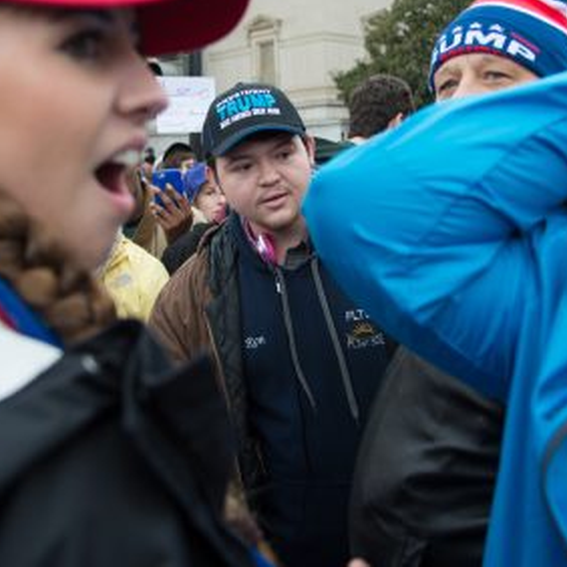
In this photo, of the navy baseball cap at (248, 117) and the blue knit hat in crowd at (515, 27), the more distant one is the navy baseball cap.
